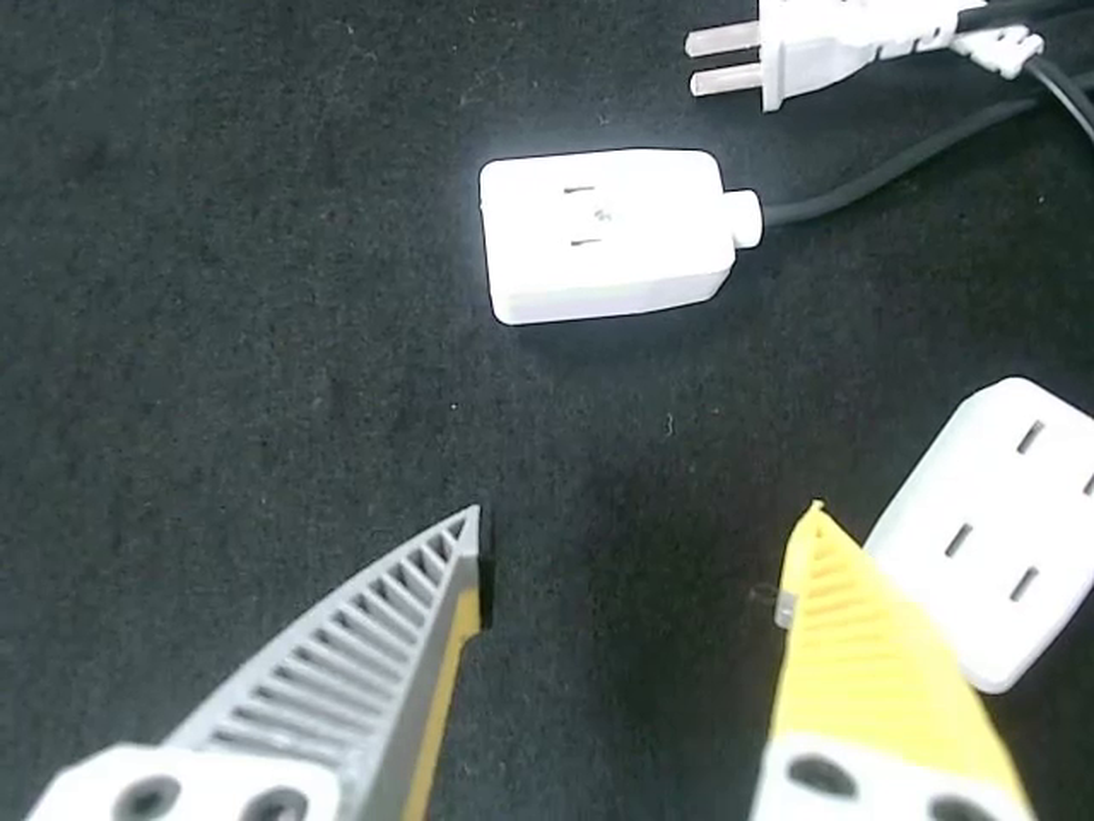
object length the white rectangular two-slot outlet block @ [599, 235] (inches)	2.2
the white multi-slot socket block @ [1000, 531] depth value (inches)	5.1
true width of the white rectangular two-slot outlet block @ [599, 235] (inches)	1.3
